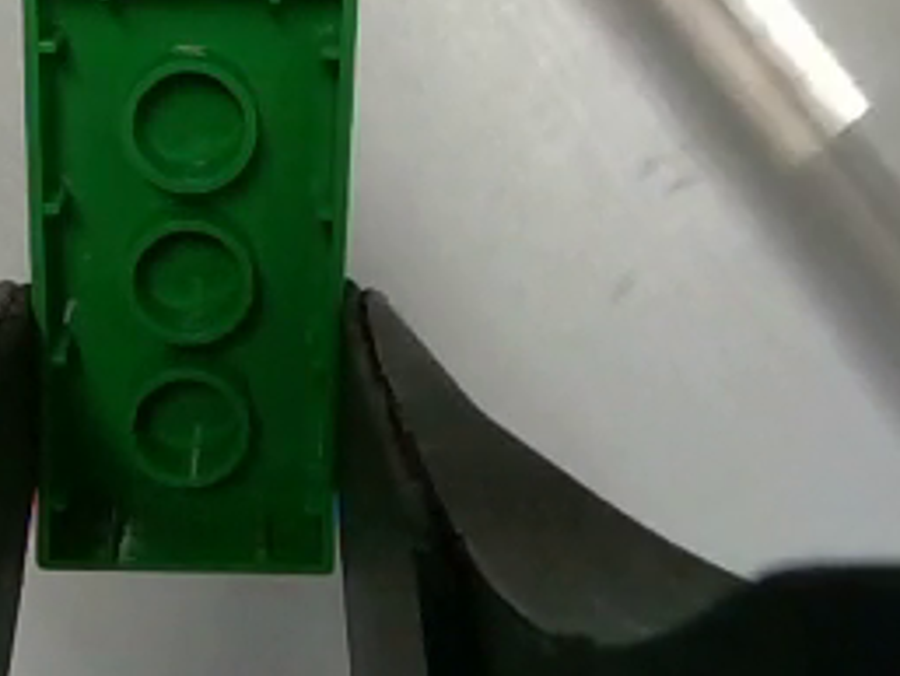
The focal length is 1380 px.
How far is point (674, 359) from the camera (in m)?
0.263
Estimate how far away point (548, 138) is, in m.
0.265
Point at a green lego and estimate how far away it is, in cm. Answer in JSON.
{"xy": [190, 225], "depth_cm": 13.7}
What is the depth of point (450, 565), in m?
0.078
